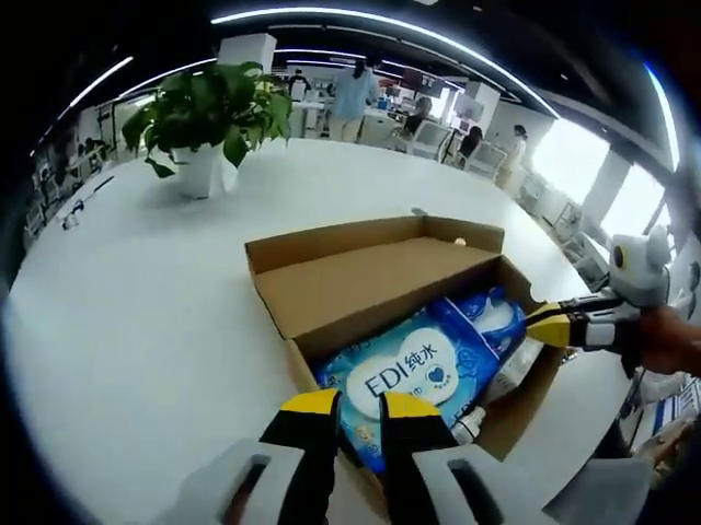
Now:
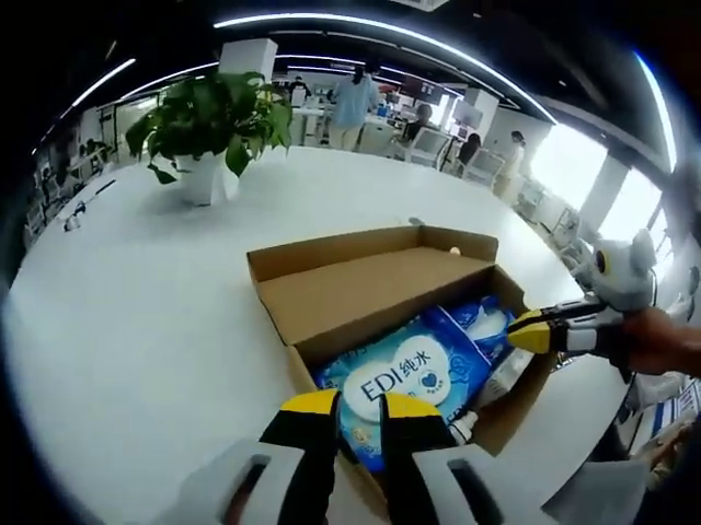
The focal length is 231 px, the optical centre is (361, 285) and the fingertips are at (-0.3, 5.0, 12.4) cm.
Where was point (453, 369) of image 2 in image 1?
[461, 363]
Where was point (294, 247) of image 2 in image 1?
[292, 238]
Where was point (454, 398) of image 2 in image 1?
[461, 394]
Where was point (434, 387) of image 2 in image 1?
[441, 382]
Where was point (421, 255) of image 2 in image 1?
[424, 245]
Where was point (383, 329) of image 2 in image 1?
[389, 321]
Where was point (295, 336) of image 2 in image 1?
[294, 329]
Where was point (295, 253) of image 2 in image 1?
[294, 243]
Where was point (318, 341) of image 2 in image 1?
[318, 335]
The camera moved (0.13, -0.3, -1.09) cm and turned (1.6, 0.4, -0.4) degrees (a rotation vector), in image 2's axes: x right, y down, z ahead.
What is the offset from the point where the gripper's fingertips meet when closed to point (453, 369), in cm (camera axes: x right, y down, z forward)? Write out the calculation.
Match in image 1: (461, 363)
Lens distortion: too large to triangulate
Depth by eye ≈ 20.9 cm
Right of the camera ≈ 9.3 cm
Down from the camera ≈ 8.6 cm
Offset = (right, down, depth) - fingertips = (9.3, 8.6, 20.9) - (-0.3, 5.0, 12.4) = (9.6, 3.6, 8.5) cm
Would closing now pinch that exact spot? no
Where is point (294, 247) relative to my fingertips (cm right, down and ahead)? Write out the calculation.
Match in image 1: (292, 238)
Lens distortion: small
Without the rotation = (292, 238) rotated by (-1.6, -0.4, 0.4) degrees = (291, 244)
Parallax in x = 291 - 294 = -3 px, too small to triangulate
Depth by eye ≈ 28.3 cm
Right of the camera ≈ -8.6 cm
Down from the camera ≈ -4.8 cm
Offset = (right, down, depth) - fingertips = (-8.6, -4.8, 28.3) - (-0.3, 5.0, 12.4) = (-8.3, -9.8, 15.9) cm
Would closing now pinch that exact spot? no
